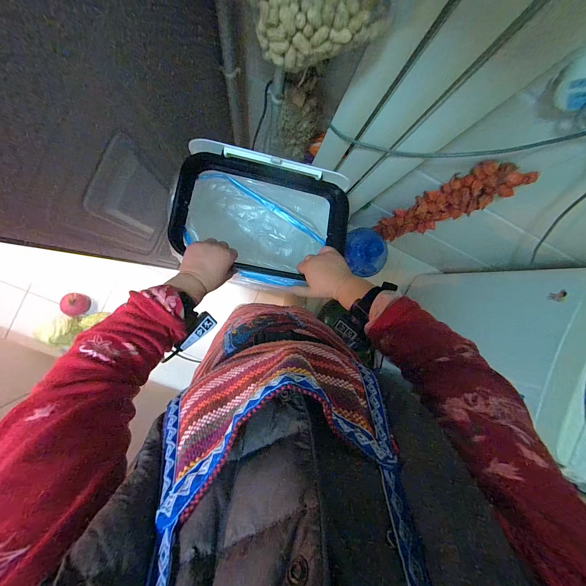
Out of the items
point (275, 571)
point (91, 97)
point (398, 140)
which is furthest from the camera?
point (398, 140)

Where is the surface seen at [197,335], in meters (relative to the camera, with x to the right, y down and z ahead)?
(-0.147, 0.065, 0.404)

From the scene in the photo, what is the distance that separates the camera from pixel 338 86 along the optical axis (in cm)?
53.8

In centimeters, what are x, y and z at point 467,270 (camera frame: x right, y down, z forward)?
(77.0, -10.1, 116.1)

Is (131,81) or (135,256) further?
(135,256)

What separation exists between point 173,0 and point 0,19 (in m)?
0.282

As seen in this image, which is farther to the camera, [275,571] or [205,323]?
[205,323]

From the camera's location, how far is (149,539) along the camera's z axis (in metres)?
0.153

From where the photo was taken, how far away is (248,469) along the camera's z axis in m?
0.172

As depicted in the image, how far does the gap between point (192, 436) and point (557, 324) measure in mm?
867

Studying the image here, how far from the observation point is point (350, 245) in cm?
108.1

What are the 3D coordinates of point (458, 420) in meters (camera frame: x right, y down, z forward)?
(0.149, 0.115, 0.237)

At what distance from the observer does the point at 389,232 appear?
1.082 m

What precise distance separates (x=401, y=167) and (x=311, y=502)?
2.338 feet

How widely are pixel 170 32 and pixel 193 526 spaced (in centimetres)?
64.1

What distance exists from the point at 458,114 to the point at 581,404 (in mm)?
664

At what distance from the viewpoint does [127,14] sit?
351mm

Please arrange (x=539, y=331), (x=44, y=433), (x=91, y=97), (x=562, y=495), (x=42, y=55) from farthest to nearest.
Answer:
1. (x=539, y=331)
2. (x=91, y=97)
3. (x=42, y=55)
4. (x=44, y=433)
5. (x=562, y=495)

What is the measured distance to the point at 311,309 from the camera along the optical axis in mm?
1237

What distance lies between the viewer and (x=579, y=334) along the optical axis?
0.605 m

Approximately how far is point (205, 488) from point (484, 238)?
3.956 ft

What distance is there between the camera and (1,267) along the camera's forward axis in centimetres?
118.1

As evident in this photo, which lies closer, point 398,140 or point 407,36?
point 407,36
